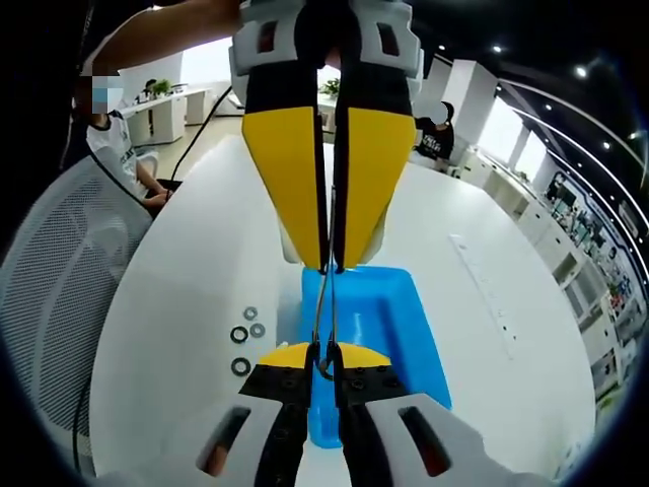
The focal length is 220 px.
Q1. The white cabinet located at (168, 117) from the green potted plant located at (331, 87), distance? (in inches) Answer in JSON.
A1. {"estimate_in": 91.5}

